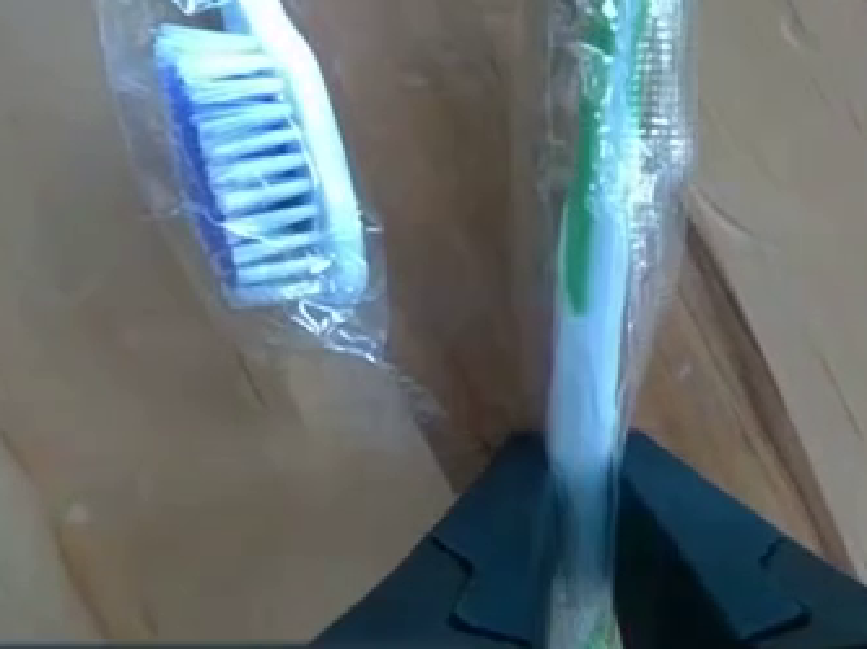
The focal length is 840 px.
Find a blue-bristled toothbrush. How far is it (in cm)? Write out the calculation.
Pixel: (250, 112)
Edges: (167, 100), (318, 65)
Apparent size = √((318 − 167)² + (100 − 65)²) = 155 px
True size ≈ 1.4 cm
Depth = focal length × true size ÷ apparent size = 840 × 1.4 ÷ 155 = 7.6 cm
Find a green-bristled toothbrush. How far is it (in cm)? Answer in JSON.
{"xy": [608, 201], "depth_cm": 8.3}
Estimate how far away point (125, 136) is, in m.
0.082
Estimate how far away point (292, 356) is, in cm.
8.8
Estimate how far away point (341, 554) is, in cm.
9.5
